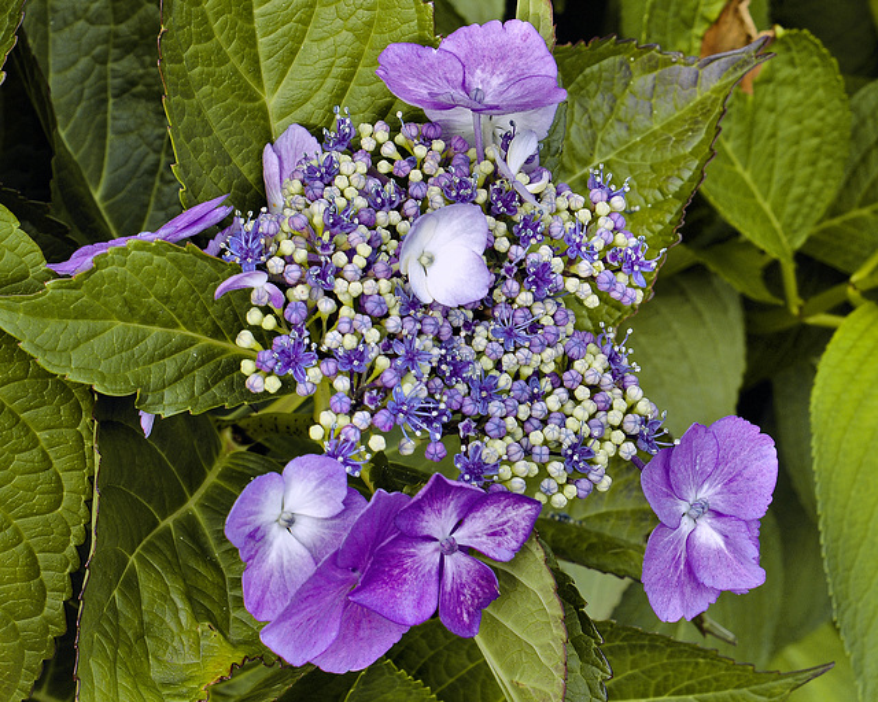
If you measured from the camera, would the point at (x=15, y=305) or the purple sterile floret near (x=707, y=516) be closer?
point at (x=15, y=305)

Tell me which of the point at (x=652, y=152) and the cluster of unopened buds near (x=443, y=305) is more distant from the lens.
point at (x=652, y=152)

How distant is the purple flower petal near (x=741, y=470) from the purple sterile floret near (x=707, y=516) (cm)? Number only.
1.0

Depth reading at the purple flower petal near (x=741, y=470) (cm)? Number only.
21.6

Find the distance between the point at (x=526, y=141) and the camera. Measure in cm. Number only.
22.1

How far away from the viewer does the point at (x=114, y=317) sit (cm)? Number only.
19.6

How far apart are the point at (x=652, y=152) and the cluster of unopened buds near (x=443, y=305) in real space, point to point (cm)? Number only.
6.4

